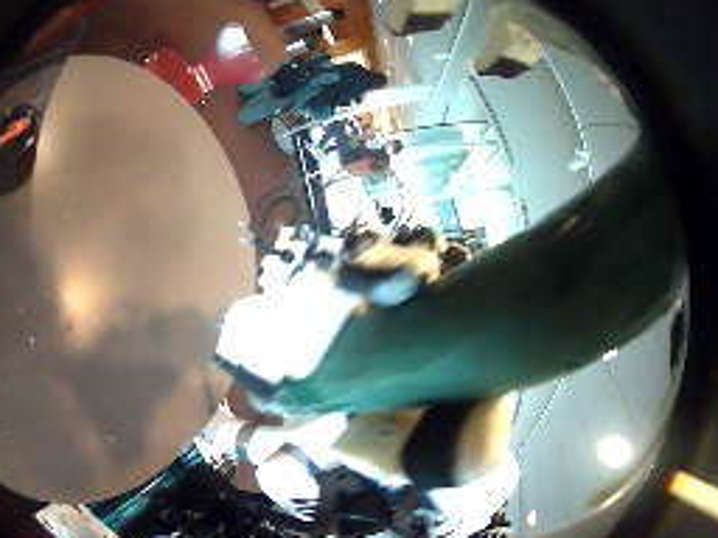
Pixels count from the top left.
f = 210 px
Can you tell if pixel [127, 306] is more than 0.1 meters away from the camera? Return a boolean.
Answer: true
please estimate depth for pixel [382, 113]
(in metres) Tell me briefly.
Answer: The camera is 4.3 meters from pixel [382, 113].
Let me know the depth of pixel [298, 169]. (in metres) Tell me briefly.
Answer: It's roughly 3.1 meters from the lens.
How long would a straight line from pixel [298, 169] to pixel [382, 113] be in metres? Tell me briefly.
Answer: Best guess: 2.7 meters.
